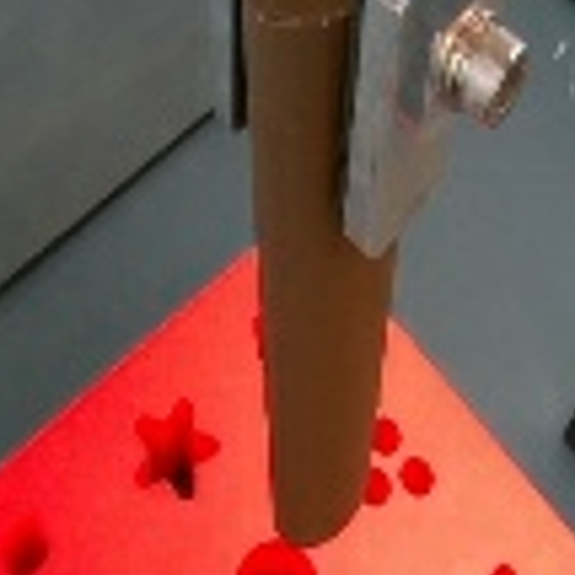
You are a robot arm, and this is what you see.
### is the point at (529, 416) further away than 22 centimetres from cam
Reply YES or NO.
YES

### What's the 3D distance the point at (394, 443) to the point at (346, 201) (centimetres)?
approx. 26.3 centimetres

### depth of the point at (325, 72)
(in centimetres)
approx. 12.5 centimetres

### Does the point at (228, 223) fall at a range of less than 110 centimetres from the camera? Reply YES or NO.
YES

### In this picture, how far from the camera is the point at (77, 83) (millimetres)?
approx. 463 millimetres

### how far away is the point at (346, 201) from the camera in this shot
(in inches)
approx. 5.3 inches

